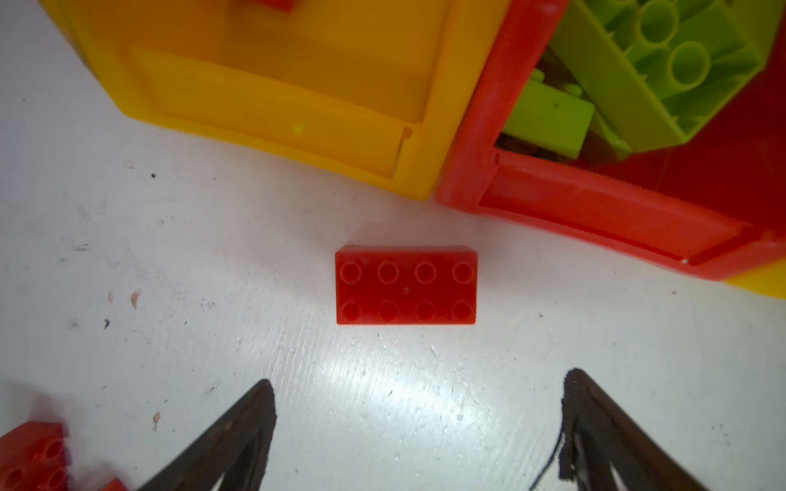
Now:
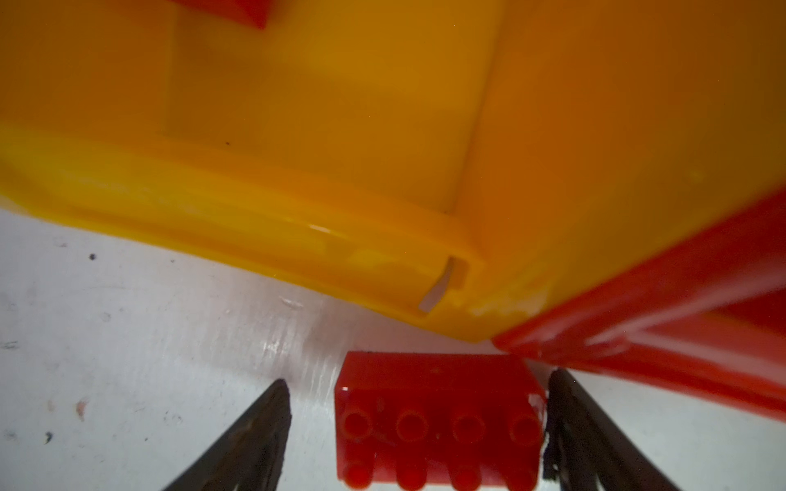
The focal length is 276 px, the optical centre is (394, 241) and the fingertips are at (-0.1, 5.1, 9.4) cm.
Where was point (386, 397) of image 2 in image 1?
[371, 256]
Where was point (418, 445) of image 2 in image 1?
[393, 288]
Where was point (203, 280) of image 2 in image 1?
[236, 193]
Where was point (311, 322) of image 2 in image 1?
[317, 224]
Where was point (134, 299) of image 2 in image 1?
[182, 209]
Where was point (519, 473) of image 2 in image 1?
[460, 304]
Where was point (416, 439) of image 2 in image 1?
[391, 281]
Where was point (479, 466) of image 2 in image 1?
[433, 302]
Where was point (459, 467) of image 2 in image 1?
[419, 302]
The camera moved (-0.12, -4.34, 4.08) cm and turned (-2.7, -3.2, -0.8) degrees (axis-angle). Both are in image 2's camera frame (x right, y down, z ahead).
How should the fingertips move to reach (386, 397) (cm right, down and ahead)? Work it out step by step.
Same point in image 1: (371, 256)
Lens distortion: small
Without the rotation = (371, 256) rotated by (2.7, 3.2, 0.8) degrees = (386, 243)
Parallax in y = 243 - 397 = -154 px
Pixels from centre = 243 - 241 = 2 px
Depth = (focal length * move down - pixels from centre * move ahead) / parallax = (276 * (-4.34) - 2 * 4.08) / (-154) = (-1197.84 - 8.16) / (-154) = -1206 / (-154) = 7.8 cm
Right of the camera: about -0.2 cm
Down from the camera: about 4.2 cm
Offset = (right, down, depth) - fingertips = (-0.2, 4.2, 7.8) - (-0.1, 5.1, 9.4) = (-0.1, -0.9, -1.6) cm
If I closed now, would that point be between the fingertips? maybe
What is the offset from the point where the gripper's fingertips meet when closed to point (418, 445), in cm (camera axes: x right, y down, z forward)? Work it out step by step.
Same point in image 1: (393, 288)
Lens distortion: small
Without the rotation = (393, 288) rotated by (2.7, 3.2, 0.8) degrees = (408, 275)
Parallax in y = 275 - 445 = -170 px
Pixels from centre = 275 - 241 = 34 px
Depth = (focal length * move down - pixels from centre * move ahead) / parallax = (276 * (-4.34) - 34 * 4.08) / (-170) = (-1197.84 - 138.72) / (-170) = -1336.56 / (-170) = 7.9 cm
Right of the camera: about 0.7 cm
Down from the camera: about 5.5 cm
Offset = (right, down, depth) - fingertips = (0.7, 5.5, 7.9) - (-0.1, 5.1, 9.4) = (0.8, 0.4, -1.5) cm
If I closed now, would that point be between the fingertips? yes
